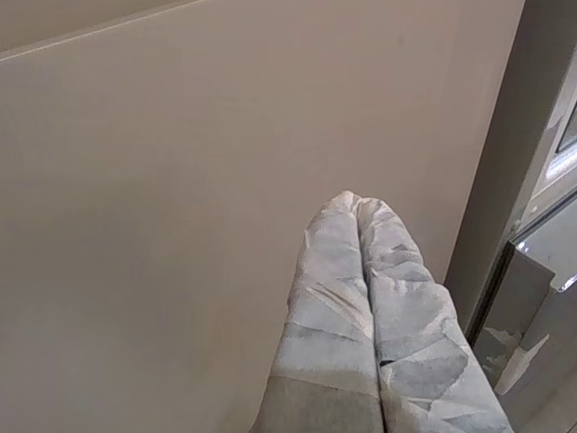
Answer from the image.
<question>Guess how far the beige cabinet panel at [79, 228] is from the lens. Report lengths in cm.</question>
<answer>Its depth is about 21.8 centimetres.</answer>
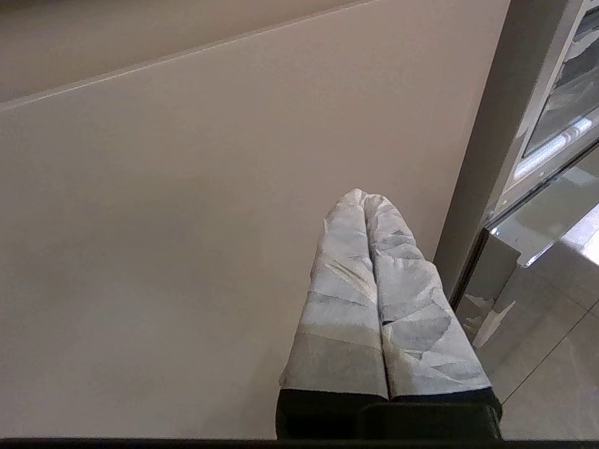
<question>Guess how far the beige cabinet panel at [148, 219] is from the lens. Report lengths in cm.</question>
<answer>Its depth is about 21.6 centimetres.</answer>
